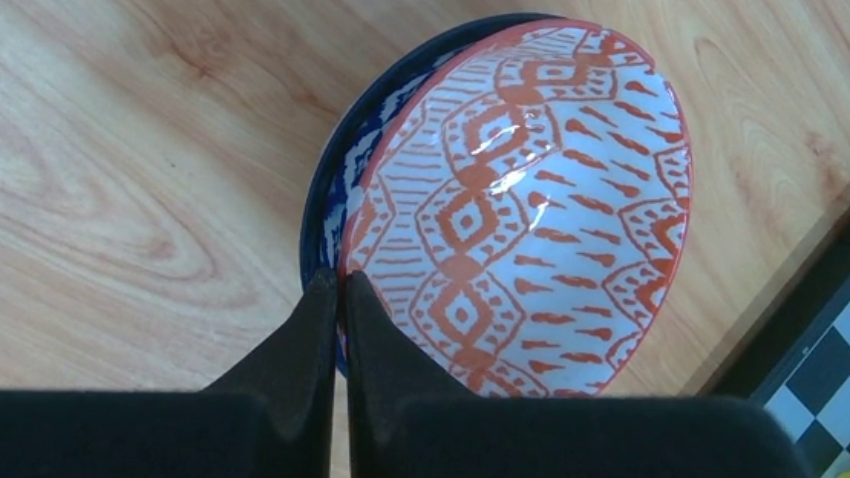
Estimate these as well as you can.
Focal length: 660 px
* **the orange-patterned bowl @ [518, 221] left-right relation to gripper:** right
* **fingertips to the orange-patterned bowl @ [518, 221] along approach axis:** 3.2 cm
